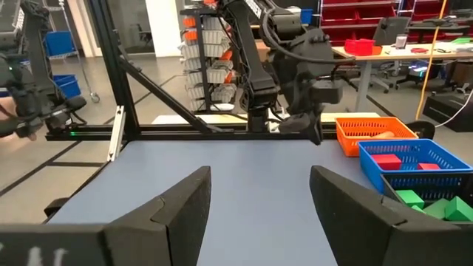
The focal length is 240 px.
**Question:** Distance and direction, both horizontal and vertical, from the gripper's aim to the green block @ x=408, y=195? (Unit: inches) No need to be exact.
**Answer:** Right by 10 inches; down by 7 inches.

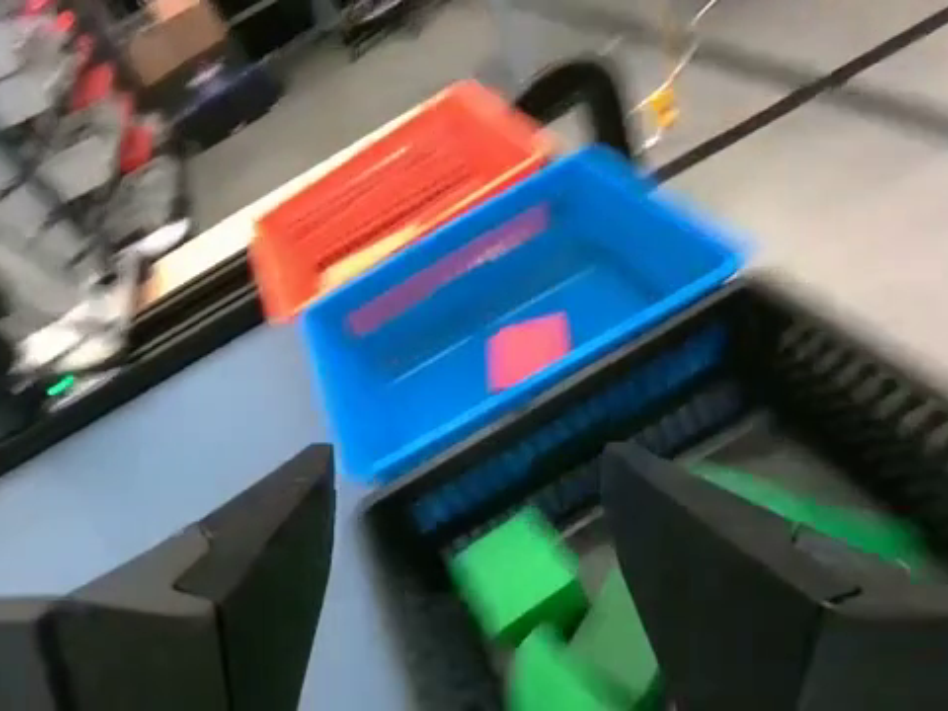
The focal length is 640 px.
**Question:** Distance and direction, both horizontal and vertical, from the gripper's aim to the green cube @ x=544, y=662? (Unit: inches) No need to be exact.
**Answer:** Right by 1 inch; down by 3 inches.

